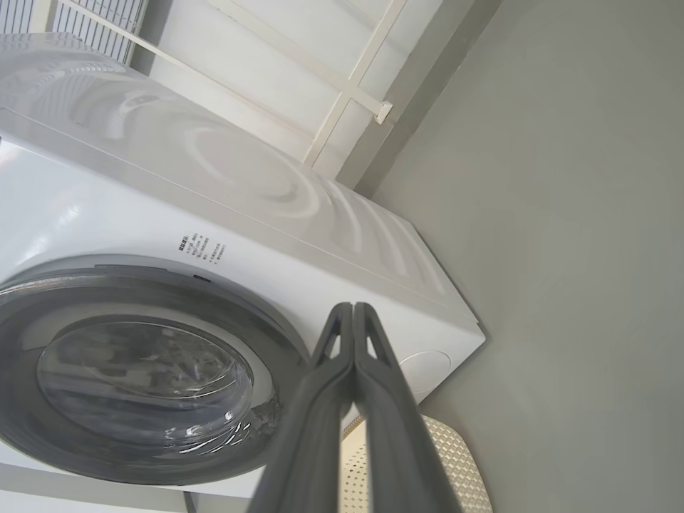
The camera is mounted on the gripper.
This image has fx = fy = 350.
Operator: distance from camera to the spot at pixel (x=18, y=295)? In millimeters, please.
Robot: Its depth is about 340 millimeters.
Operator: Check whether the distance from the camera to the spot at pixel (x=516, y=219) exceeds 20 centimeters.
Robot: yes
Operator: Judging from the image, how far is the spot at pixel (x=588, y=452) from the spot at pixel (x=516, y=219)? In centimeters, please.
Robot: Roughly 36.2 centimeters.
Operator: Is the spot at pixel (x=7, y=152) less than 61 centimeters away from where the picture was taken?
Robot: yes
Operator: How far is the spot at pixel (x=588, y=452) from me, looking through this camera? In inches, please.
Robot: The camera is 15.4 inches from the spot at pixel (x=588, y=452).
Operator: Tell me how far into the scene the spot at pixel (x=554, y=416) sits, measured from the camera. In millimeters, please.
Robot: It's about 440 millimeters away.
